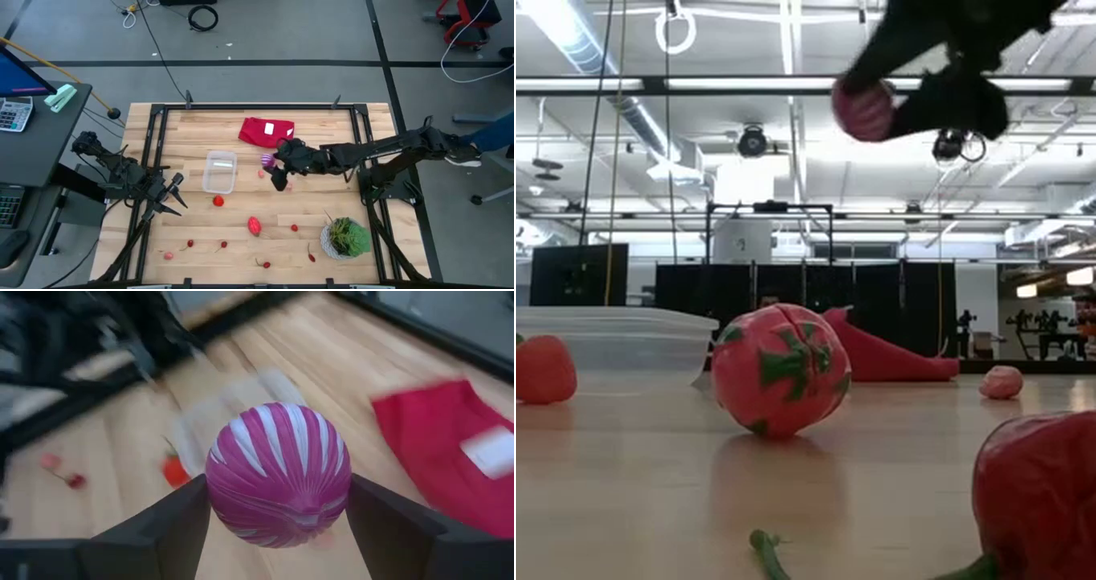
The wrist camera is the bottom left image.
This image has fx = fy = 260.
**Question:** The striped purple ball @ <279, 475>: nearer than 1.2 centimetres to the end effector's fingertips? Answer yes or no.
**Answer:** no

